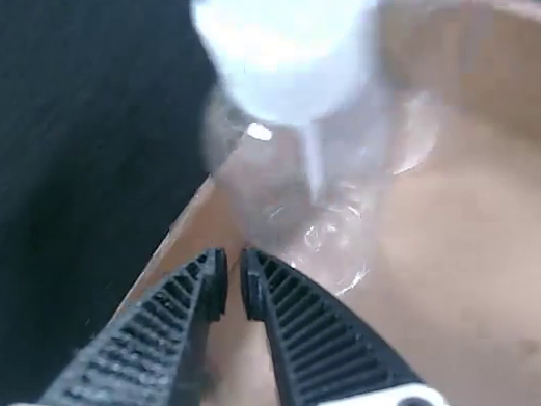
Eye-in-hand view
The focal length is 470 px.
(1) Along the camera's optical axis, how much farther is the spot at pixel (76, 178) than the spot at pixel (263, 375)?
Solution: 1.9 inches.
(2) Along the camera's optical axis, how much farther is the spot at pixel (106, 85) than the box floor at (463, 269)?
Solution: 2.4 inches.
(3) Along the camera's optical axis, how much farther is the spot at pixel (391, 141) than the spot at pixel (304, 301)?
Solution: 3.2 inches.
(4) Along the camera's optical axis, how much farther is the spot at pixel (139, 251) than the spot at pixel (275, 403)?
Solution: 1.2 inches.
